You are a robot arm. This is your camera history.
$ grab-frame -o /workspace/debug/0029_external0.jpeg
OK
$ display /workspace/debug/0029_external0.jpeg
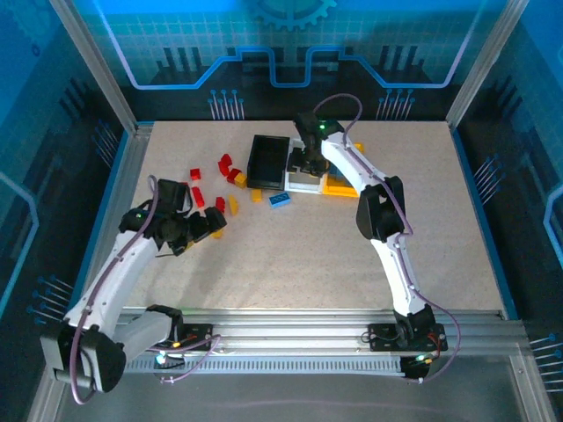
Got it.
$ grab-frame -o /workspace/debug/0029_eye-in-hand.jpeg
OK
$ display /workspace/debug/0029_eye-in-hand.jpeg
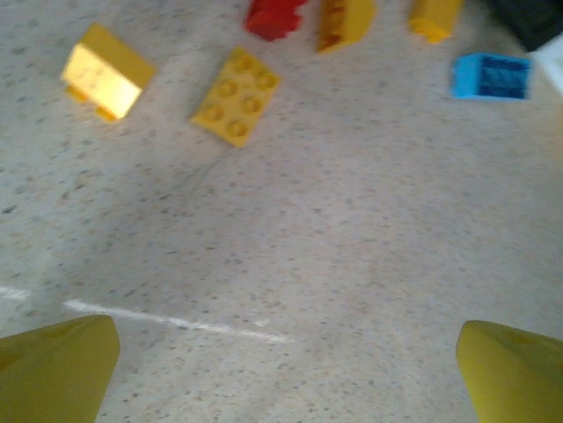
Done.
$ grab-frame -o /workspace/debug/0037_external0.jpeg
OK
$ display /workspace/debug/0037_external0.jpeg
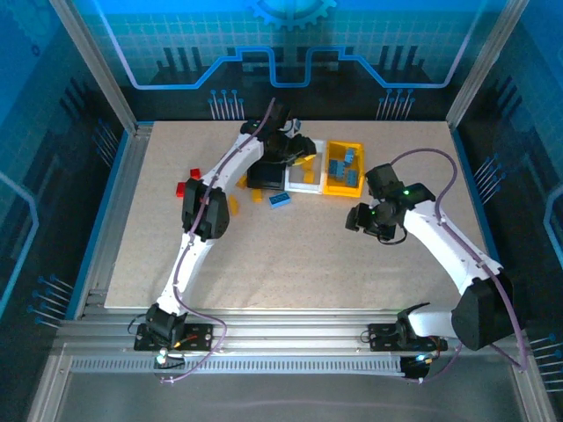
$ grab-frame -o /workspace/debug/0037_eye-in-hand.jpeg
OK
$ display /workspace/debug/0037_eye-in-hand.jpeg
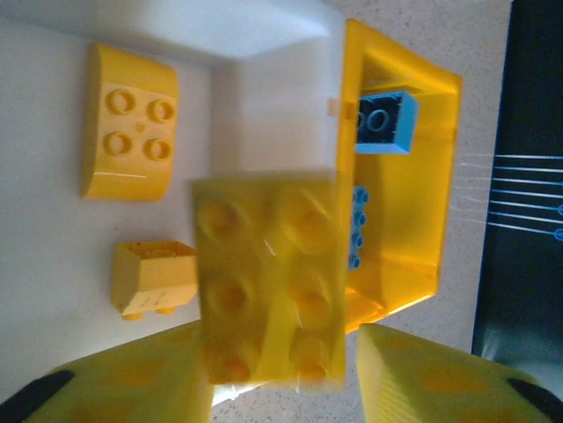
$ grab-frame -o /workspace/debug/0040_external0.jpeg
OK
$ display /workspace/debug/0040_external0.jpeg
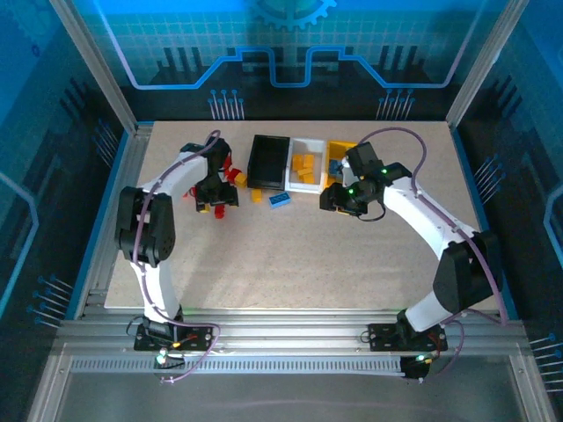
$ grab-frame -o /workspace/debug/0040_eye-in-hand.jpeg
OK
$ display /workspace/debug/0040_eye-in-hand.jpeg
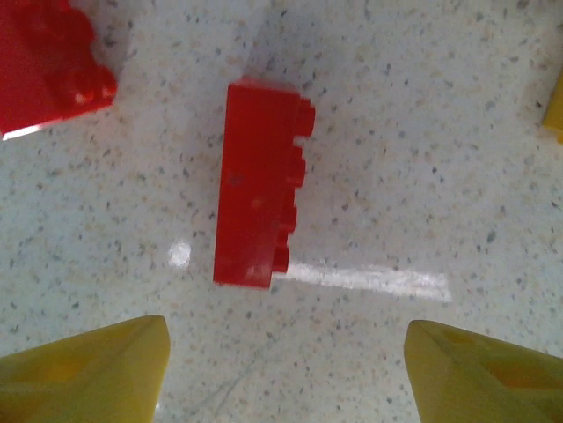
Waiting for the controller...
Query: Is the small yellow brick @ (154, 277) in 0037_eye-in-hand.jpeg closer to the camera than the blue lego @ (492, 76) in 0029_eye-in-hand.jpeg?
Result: Yes
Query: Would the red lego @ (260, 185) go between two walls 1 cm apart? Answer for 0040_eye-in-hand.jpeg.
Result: No
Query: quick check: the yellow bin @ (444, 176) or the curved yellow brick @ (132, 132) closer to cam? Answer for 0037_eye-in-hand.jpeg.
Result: The curved yellow brick
